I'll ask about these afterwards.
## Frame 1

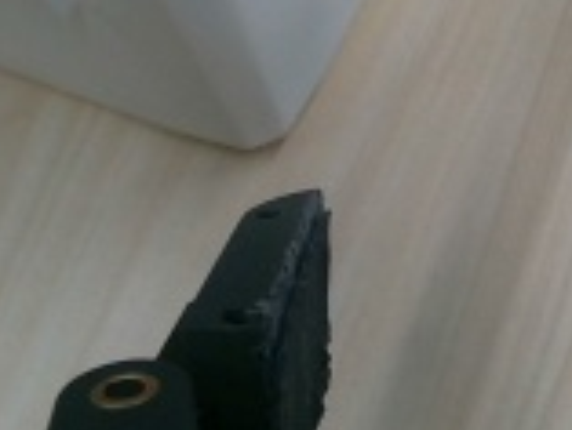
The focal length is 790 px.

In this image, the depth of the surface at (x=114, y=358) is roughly 20.3 cm.
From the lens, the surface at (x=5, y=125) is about 23.4 cm away.
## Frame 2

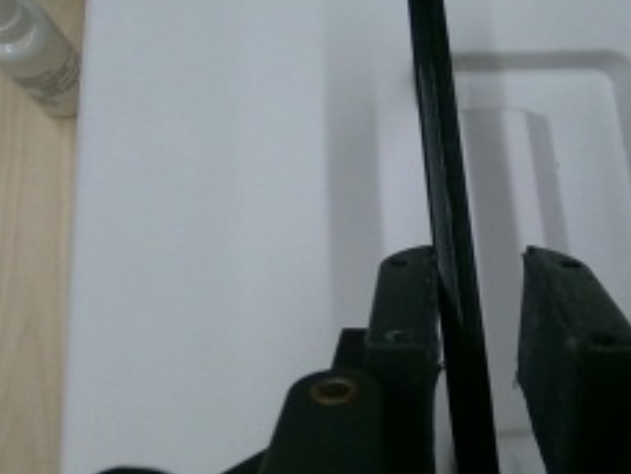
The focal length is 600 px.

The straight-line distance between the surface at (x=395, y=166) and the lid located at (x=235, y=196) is 4.0 cm.
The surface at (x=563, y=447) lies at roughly 7.3 cm from the camera.
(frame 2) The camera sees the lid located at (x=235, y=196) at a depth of 15.3 cm.
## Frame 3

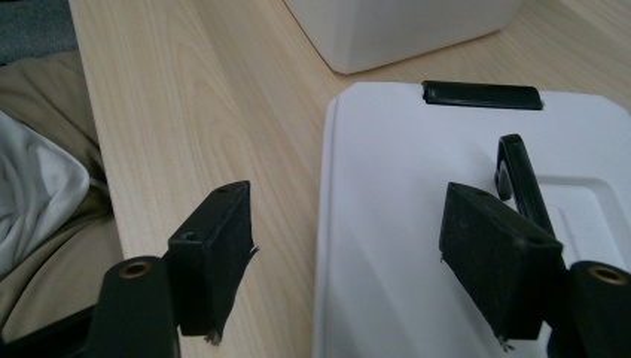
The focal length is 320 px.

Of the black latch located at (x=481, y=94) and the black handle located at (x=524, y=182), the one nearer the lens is the black handle.
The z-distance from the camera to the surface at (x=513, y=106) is 18.4 cm.
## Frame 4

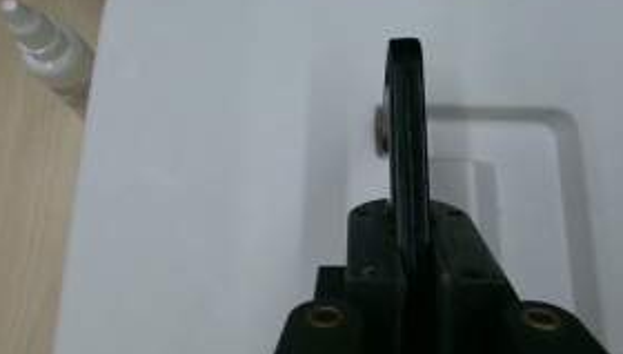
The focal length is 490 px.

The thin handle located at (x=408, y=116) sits 9.2 cm from the camera.
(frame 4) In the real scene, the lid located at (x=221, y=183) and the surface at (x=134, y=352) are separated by 5.3 cm, point to point.
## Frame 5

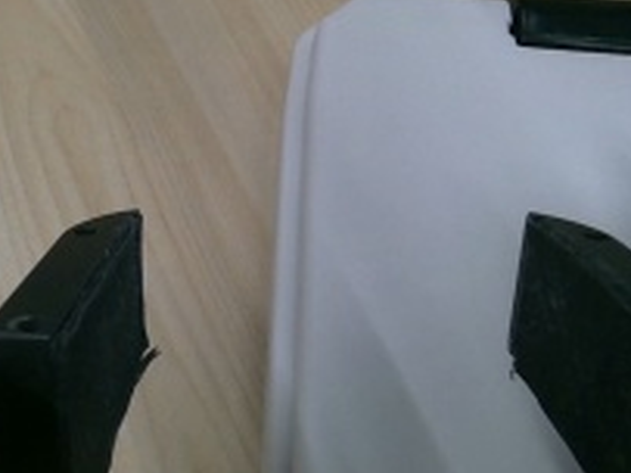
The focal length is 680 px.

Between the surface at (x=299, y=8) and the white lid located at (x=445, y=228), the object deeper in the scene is the surface at (x=299, y=8).
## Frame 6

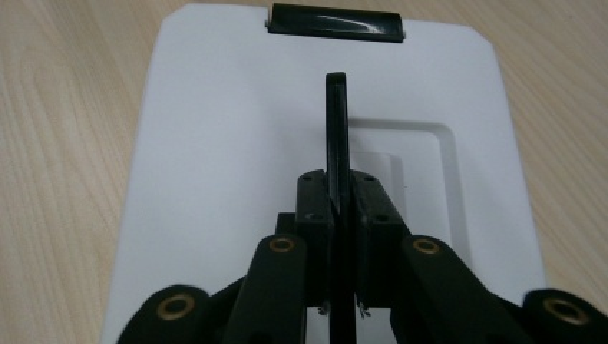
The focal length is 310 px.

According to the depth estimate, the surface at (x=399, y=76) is 15.1 cm from the camera.
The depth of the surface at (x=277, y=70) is 14.4 cm.
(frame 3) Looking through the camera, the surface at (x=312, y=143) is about 20.2 cm away.
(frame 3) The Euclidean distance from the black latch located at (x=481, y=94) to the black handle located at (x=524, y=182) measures 7.5 cm.
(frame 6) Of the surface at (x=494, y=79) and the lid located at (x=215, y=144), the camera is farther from the surface at (x=494, y=79).
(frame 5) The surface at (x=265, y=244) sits 17.3 cm from the camera.
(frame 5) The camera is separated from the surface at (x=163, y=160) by 17.9 cm.
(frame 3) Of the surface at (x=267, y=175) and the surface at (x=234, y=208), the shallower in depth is the surface at (x=234, y=208).
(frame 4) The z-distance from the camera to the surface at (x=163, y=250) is 14.5 cm.
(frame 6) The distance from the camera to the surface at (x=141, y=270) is 11.6 cm.
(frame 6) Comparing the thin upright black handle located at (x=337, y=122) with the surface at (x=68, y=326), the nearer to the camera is the thin upright black handle located at (x=337, y=122).
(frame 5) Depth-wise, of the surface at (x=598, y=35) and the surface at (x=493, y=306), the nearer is the surface at (x=493, y=306).
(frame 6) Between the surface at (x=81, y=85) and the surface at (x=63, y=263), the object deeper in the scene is the surface at (x=81, y=85).
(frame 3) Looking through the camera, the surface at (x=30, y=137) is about 28.7 cm away.
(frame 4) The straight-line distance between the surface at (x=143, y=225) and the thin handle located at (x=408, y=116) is 9.1 cm.
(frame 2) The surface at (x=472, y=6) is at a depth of 16.4 cm.
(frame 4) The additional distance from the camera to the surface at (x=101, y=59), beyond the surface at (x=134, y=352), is 3.1 cm.
